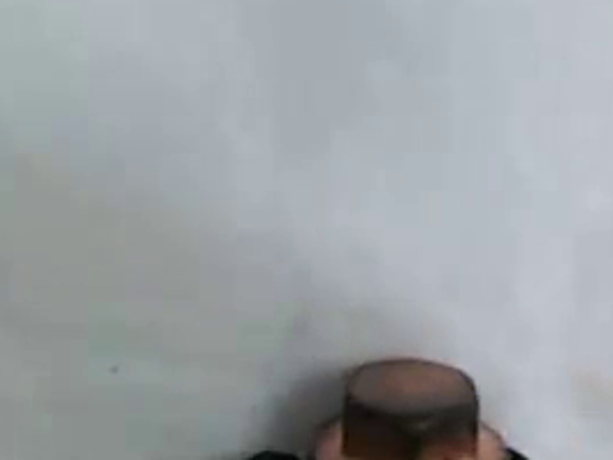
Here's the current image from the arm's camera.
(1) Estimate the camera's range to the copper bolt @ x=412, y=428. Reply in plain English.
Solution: About 4.2 in from the camera.
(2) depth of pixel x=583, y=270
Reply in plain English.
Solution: Somewhere near 4.5 in.
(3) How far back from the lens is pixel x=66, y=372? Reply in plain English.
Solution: Somewhere near 4.7 in.
